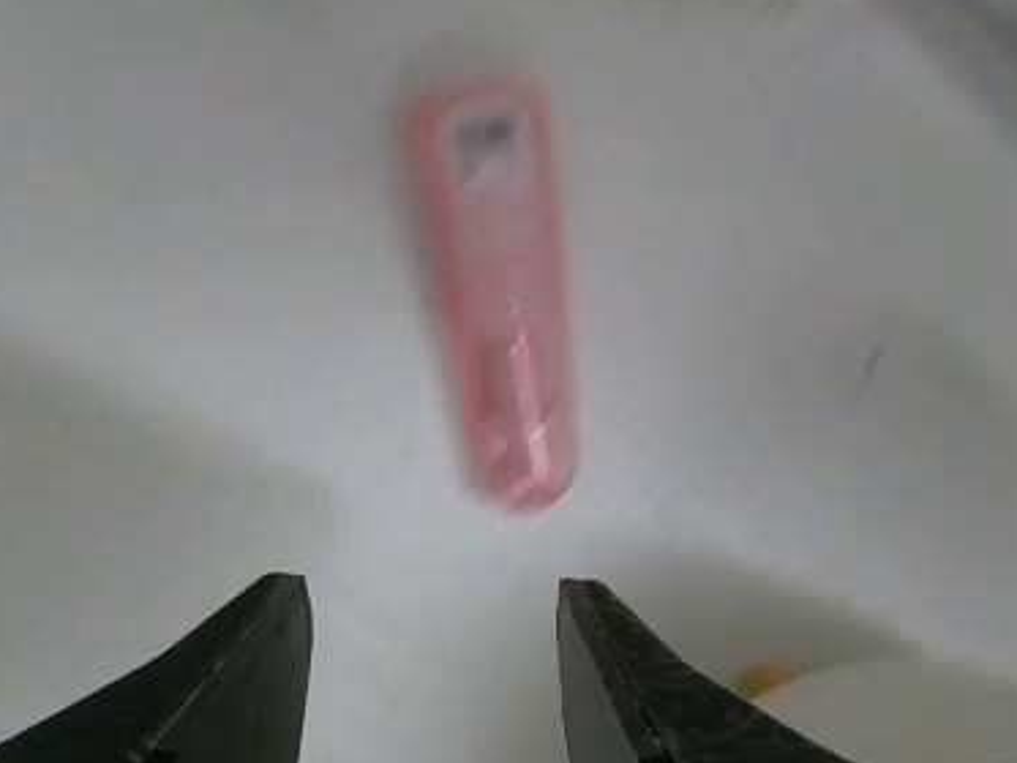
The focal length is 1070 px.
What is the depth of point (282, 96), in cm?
20.4
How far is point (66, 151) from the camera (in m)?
0.195
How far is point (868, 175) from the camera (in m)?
0.240
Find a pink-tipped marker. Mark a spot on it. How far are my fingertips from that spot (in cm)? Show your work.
Where the fingertips would meet: pixel (429, 597), depth ≈ 14.9 cm
Pink-tipped marker: pixel (478, 132), depth ≈ 21.5 cm
Forward = object depth - fingertip depth = 21.5 - 14.9 = 6.6 cm
Right of the fingertips ≈ 0.7 cm
Down from the fingertips ≈ -8.7 cm
Straight-line distance = √(forward² + right² + down²) = √(6.6² + 0.7² + (-8.7)²) = 10.9 cm
